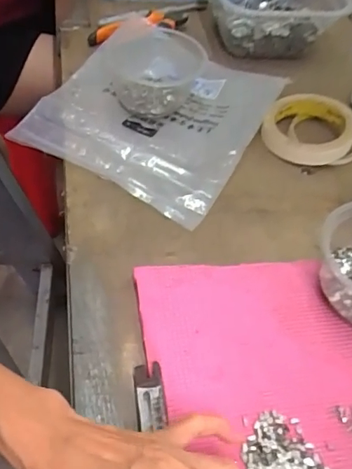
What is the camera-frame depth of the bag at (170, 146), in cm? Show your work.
Edge pixels: (38, 101), (221, 191)
Physical span across the line of sight ≈ 23.9 cm
Span in pixels = √((221 - 38)² + (191 - 101)²) = 204 px
Focal length ≈ 480 px
Distance from the camera = focal length · physical span / span in pixels = 480 · 23.9 / 204 = 56.2 cm
